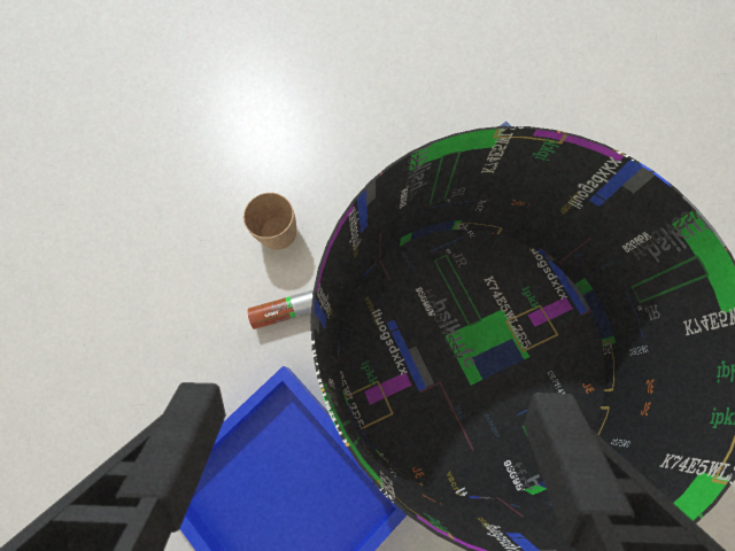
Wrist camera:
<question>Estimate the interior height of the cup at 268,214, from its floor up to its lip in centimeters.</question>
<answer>4.1</answer>
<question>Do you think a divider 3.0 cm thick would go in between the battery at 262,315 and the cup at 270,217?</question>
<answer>Yes.</answer>
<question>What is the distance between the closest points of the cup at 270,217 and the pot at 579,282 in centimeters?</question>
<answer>7.6</answer>
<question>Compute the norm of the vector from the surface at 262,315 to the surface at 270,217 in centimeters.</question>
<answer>10.7</answer>
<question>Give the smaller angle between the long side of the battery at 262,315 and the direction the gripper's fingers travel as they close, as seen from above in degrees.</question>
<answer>18</answer>
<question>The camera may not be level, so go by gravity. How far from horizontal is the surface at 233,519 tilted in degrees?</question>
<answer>0</answer>
